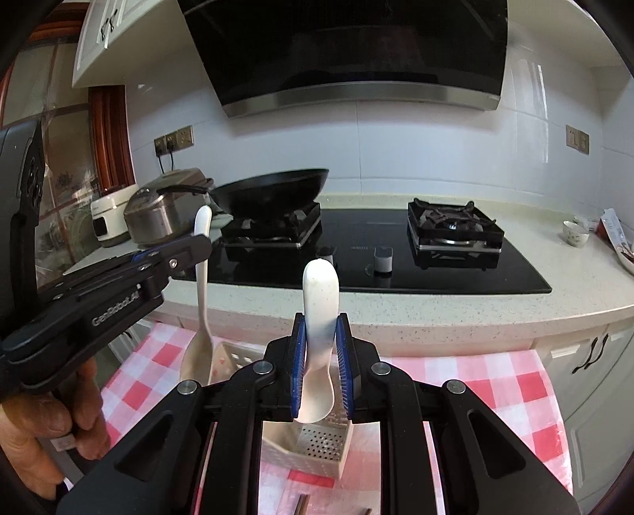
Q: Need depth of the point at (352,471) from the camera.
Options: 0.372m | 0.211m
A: 0.211m
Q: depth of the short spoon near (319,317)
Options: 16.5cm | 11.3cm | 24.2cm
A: 11.3cm
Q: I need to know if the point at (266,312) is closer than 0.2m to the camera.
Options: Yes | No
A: No
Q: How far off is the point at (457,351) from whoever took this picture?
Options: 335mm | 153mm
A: 335mm
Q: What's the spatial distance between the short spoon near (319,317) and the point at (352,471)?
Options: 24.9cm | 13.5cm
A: 24.9cm
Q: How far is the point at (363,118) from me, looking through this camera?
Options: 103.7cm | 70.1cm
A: 70.1cm
